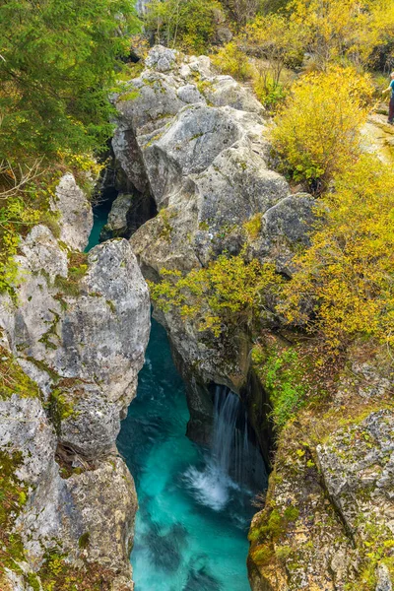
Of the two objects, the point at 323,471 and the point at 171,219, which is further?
the point at 171,219

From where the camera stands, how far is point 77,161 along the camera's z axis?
14773 millimetres

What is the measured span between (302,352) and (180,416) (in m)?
9.13

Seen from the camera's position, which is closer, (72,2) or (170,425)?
(72,2)

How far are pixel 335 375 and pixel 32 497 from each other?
7.92m

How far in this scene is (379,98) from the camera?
81.6ft

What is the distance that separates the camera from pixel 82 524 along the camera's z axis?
30.8 feet

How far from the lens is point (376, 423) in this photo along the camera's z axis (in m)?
9.29

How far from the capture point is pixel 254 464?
51.7 feet

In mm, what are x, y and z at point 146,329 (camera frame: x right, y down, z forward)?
(-1683, 1128, 13438)

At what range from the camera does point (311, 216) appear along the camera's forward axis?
547 inches

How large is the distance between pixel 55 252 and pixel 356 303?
826 centimetres

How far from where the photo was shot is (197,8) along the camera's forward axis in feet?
113

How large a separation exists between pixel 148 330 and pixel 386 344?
7.23 m

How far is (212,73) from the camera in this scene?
2773 centimetres

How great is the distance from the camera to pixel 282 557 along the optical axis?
8805 mm

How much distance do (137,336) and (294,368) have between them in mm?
5003

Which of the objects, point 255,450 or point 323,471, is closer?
point 323,471

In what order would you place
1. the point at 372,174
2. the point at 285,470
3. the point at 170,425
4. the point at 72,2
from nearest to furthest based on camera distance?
1. the point at 72,2
2. the point at 285,470
3. the point at 372,174
4. the point at 170,425

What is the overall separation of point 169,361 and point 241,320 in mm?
8363

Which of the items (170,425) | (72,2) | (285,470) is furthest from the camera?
(170,425)

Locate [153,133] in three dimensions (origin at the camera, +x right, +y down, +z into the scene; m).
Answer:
(-2.24, -8.28, 20.70)

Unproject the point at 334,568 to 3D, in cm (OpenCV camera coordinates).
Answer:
(282, 560, 830)
